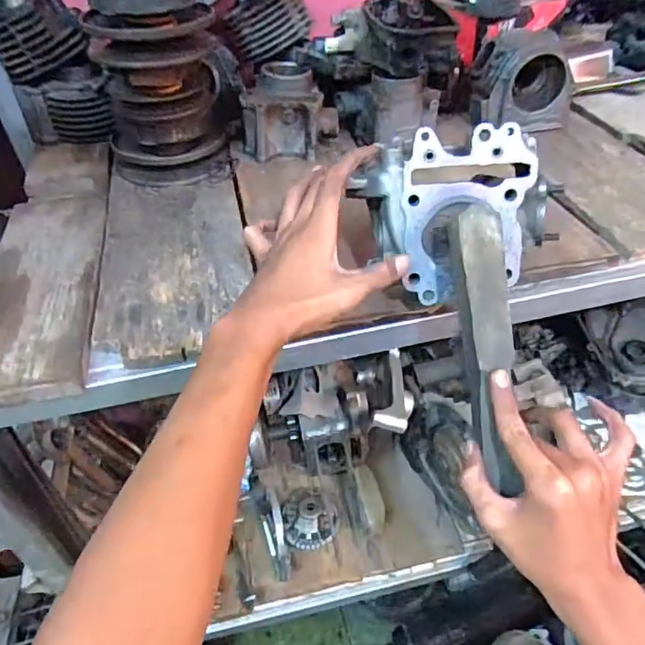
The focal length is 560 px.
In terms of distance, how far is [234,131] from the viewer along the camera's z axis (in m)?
0.71

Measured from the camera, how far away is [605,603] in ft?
1.15

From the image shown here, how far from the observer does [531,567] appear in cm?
36.7

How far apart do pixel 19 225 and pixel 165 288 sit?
0.20 meters

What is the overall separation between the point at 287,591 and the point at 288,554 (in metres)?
0.06

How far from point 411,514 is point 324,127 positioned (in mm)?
697

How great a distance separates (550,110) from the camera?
2.478ft

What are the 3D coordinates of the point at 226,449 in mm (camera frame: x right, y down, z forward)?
(-59, 78, 343)

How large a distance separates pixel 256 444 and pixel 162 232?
44.6cm

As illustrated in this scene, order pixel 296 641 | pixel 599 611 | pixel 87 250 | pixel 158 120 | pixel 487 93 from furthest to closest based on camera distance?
1. pixel 296 641
2. pixel 487 93
3. pixel 158 120
4. pixel 87 250
5. pixel 599 611

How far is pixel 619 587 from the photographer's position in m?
0.37

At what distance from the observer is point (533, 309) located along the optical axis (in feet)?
1.73

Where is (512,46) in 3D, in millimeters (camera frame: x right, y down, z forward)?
(250, -363, 733)

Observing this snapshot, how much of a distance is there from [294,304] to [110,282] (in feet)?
0.76

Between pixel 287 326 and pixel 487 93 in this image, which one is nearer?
pixel 287 326

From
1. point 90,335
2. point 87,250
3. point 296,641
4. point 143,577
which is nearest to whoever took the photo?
point 143,577

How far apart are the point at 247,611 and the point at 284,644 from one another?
1.518ft

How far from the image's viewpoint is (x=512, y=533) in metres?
0.37

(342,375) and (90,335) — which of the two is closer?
(90,335)

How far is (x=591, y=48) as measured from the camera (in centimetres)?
89.2

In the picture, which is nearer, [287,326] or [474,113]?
[287,326]

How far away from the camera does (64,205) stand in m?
0.63

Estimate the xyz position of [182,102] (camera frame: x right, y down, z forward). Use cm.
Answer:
(-16.1, -25.4, 64.2)
